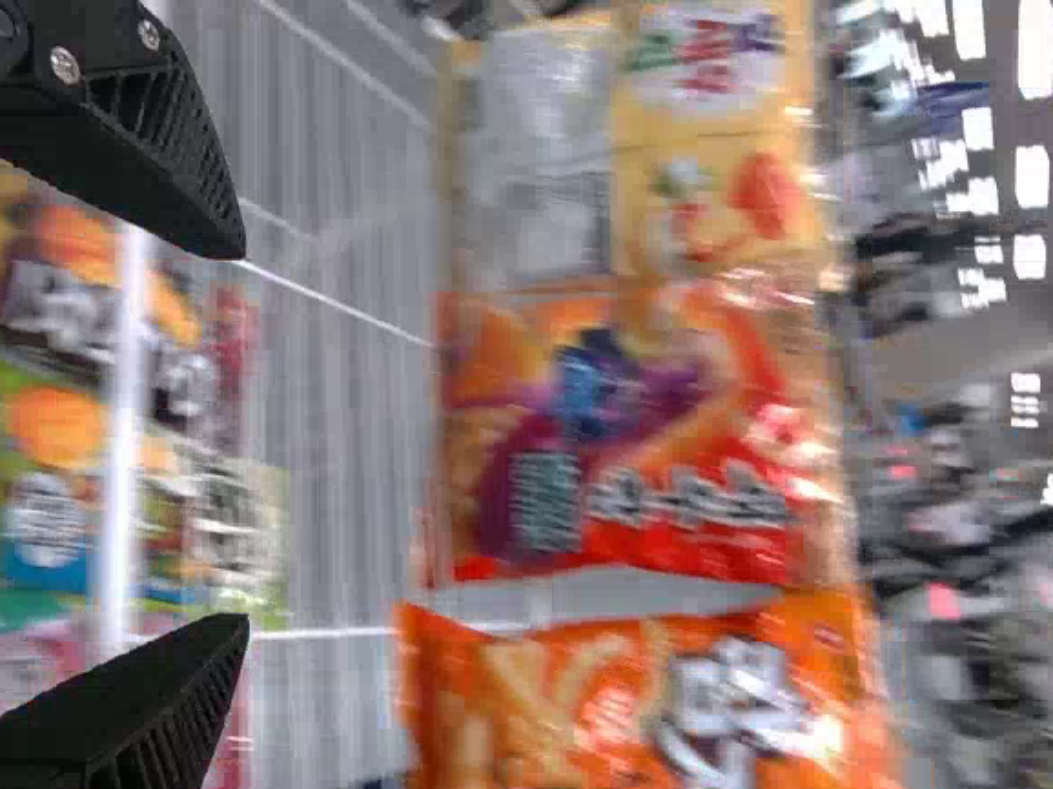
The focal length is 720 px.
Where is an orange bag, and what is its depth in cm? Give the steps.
Location: (682, 746)
Edges: (417, 747), (885, 732)
Size in the image = sqrt((885 - 417)**2 + (747 - 732)**2) = 468 px
True size ~ 20.3 cm
Depth = focal length * true size / size in the image = 720 * 20.3 / 468 = 31.2 cm
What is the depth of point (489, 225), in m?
0.426
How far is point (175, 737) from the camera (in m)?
0.114
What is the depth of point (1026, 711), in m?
4.901
